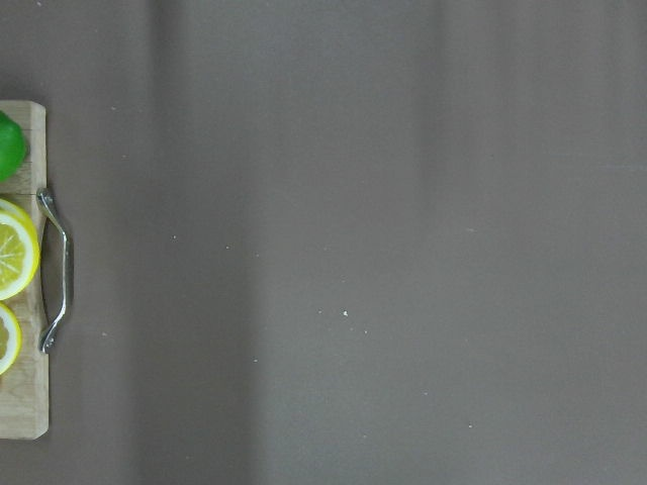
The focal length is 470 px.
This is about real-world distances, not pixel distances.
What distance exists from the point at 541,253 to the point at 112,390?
32.7cm

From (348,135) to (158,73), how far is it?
0.143 meters

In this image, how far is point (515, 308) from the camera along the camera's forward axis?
1.102 ft

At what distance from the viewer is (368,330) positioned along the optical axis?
338 millimetres

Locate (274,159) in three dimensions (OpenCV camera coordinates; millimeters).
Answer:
(-36, -59, 335)

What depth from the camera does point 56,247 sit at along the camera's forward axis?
0.338 metres

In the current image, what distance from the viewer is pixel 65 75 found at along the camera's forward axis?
0.335 meters

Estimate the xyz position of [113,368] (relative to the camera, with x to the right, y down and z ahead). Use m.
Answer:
(-0.155, 0.093, 0.342)

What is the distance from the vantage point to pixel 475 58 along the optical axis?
33.0cm

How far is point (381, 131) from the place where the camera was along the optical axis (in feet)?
1.093

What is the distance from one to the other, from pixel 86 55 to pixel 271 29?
0.134 m

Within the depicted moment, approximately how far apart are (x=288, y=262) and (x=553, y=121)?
0.699 feet

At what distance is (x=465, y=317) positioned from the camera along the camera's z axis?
33.7cm

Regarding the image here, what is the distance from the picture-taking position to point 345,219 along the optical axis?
1.102 ft

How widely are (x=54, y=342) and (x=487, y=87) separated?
1.191 ft

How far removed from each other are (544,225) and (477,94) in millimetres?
105

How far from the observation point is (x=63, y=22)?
33.4cm

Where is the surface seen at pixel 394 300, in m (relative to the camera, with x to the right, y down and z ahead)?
(0.051, 0.043, 0.337)
